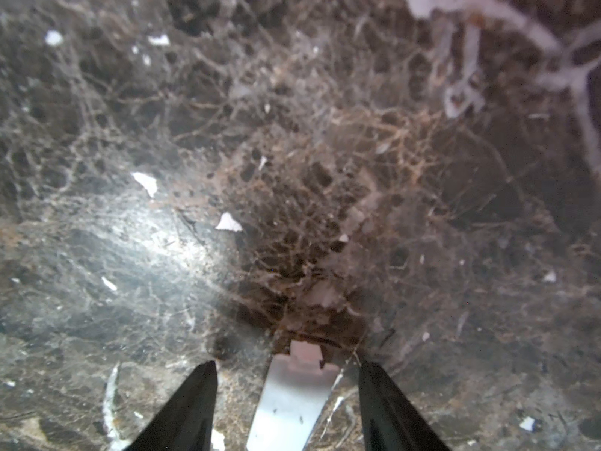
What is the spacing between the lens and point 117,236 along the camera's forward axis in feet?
0.273

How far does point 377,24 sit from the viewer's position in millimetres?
69

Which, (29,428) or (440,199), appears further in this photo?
(29,428)

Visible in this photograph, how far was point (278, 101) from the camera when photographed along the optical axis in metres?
0.073

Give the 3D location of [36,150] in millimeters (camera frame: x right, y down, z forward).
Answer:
(-82, -22, 74)

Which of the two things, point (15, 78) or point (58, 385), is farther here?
point (58, 385)

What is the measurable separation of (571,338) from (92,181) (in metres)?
0.178

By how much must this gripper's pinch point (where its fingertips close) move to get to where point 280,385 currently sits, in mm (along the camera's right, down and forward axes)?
(-1, 3, 1)

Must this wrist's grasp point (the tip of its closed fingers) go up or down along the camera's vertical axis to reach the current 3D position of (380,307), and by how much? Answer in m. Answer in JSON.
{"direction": "up", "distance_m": 0.025}

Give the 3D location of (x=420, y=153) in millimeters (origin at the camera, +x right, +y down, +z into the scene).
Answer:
(35, -20, 78)

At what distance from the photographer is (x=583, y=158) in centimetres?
8.0

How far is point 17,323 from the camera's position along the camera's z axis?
92 millimetres

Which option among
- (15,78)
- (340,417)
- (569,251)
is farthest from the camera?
(340,417)

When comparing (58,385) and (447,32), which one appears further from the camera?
(58,385)

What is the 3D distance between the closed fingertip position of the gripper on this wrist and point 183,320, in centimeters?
4.3

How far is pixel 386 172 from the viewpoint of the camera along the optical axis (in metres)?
0.080

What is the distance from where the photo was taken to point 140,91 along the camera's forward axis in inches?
2.79

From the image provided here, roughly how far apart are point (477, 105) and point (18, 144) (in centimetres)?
13.7

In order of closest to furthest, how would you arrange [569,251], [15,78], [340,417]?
[15,78], [569,251], [340,417]

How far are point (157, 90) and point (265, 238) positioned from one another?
0.169 ft

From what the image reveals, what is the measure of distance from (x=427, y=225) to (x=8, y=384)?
0.182 m

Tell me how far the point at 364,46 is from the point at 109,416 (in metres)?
0.168

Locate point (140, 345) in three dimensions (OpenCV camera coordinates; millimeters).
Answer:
(-65, 45, 97)

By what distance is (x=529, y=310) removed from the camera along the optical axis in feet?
0.314

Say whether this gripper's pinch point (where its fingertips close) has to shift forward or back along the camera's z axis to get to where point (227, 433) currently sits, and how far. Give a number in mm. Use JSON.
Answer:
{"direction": "forward", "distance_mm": 20}

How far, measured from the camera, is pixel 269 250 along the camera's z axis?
8.6cm

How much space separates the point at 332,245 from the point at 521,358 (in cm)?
8.8
